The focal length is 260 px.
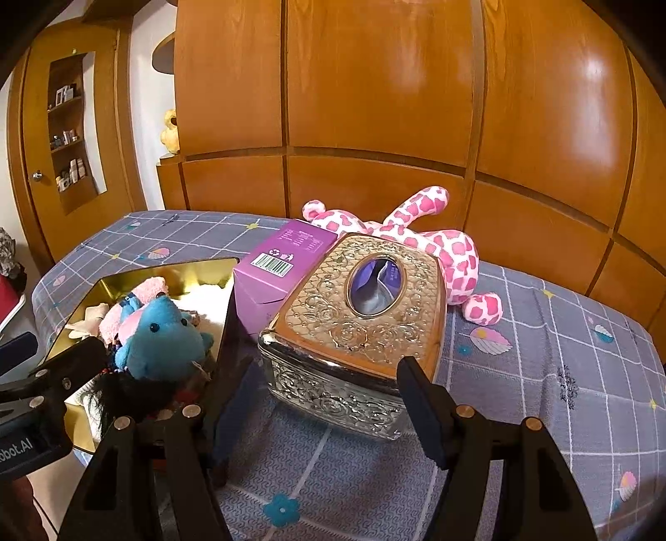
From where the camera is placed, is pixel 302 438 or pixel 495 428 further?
pixel 302 438

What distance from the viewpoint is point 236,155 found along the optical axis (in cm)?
55.2

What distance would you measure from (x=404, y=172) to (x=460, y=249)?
0.26 meters

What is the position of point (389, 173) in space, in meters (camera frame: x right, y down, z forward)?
(0.121, -0.227, 0.451)

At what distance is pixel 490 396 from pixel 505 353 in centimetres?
7.8

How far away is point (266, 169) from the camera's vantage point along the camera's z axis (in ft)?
1.79

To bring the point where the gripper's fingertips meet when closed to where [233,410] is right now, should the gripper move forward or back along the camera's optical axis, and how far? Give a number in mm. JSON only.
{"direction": "back", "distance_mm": 51}

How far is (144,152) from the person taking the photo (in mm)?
1312

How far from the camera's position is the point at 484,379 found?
0.24 metres

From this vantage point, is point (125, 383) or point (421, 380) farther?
point (125, 383)

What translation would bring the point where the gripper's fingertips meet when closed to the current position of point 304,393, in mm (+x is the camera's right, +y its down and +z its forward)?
(-18, 38, 46)

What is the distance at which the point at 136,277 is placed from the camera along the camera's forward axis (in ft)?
1.08

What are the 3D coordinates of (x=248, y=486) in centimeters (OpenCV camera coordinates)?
(-6.4, 15.9, 15.5)

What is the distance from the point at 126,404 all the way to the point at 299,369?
0.17 meters

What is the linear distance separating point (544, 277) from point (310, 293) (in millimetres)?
550

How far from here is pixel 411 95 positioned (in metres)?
0.34

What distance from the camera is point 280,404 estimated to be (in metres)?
0.22

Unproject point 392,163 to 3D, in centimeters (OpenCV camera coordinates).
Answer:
(12.5, -24.4, 43.9)

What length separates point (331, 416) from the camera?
17.9 centimetres

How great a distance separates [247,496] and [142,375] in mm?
128

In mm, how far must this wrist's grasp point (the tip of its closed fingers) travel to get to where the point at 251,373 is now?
44

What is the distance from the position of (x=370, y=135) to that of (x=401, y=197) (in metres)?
0.14

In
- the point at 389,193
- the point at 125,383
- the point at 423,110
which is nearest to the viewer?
the point at 125,383

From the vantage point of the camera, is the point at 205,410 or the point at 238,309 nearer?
the point at 205,410

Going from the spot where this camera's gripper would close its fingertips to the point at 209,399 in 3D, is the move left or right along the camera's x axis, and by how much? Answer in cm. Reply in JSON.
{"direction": "left", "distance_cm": 4.2}

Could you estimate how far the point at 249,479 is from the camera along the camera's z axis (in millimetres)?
161

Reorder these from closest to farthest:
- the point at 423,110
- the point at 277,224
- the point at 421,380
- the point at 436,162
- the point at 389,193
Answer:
the point at 421,380 → the point at 423,110 → the point at 436,162 → the point at 389,193 → the point at 277,224
